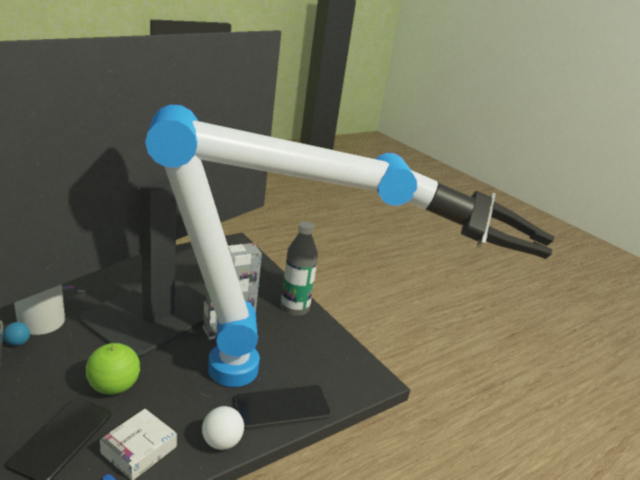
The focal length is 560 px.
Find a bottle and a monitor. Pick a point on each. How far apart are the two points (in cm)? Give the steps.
Bottle: pixel (299, 272), depth ≈ 109.8 cm
Monitor: pixel (106, 172), depth ≈ 86.6 cm
Offset in the image plane ≈ 33.5 cm
Depth offset = 109.8 − 86.6 = 23.2 cm
Total distance = √(offset in the image plane² + depth offset²) = √(33.5² + 23.2²) = 40.7 cm
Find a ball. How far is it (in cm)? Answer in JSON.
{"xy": [16, 333], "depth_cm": 93.8}
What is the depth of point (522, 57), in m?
3.515
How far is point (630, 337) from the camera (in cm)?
243.3
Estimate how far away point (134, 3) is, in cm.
307.9
